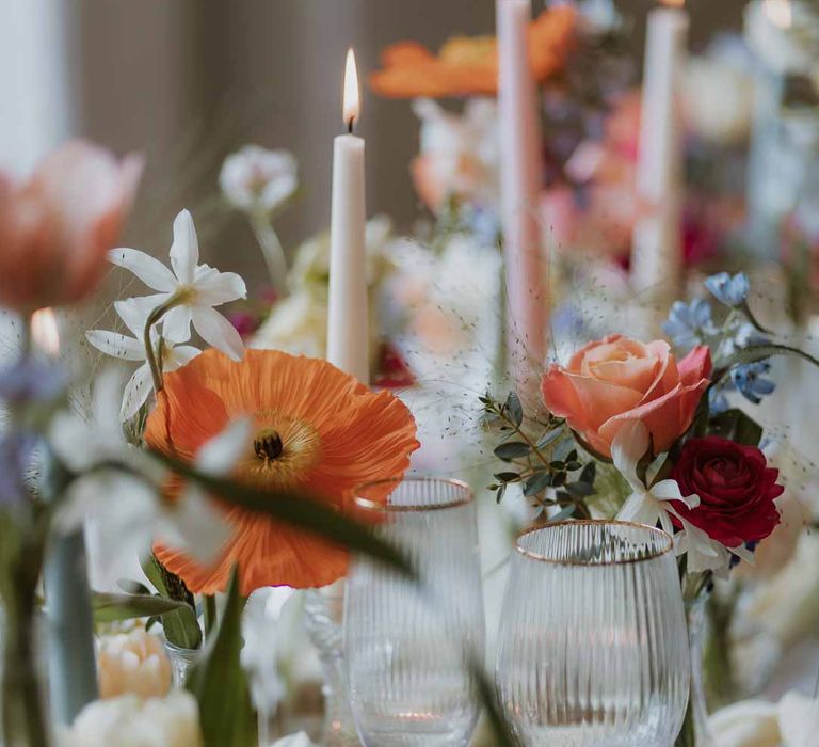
extra camera distance the ribbed glass tumbler at pixel (x=594, y=638) compared to the white narcissus flower at pixel (x=137, y=481):
0.171 m.
the blue delphinium floret at pixel (x=689, y=323)/the green leaf at pixel (x=296, y=513) farther from lens:
The blue delphinium floret.
est. distance the ribbed glass tumbler at pixel (x=594, y=638) to the orange poppy flower at pixel (x=282, y=455):
0.159 m.
more remote of the surface at (x=29, y=524) and the orange poppy flower at pixel (x=282, y=455):
The orange poppy flower at pixel (x=282, y=455).
